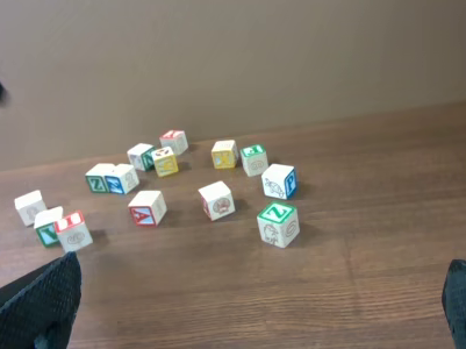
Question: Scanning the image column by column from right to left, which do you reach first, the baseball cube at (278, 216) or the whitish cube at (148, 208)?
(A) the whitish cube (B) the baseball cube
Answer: (B) the baseball cube

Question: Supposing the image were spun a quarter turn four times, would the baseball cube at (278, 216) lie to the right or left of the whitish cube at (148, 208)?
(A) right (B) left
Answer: (A) right

